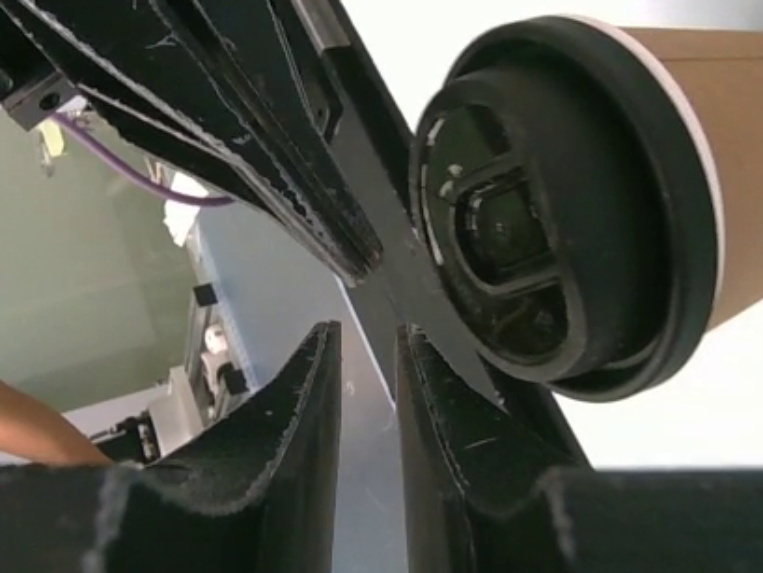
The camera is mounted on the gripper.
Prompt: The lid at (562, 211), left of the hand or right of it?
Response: right

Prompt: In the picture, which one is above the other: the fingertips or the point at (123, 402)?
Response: the fingertips

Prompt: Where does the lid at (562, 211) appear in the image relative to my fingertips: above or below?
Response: above

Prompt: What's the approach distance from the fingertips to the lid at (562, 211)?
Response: 1.1 cm

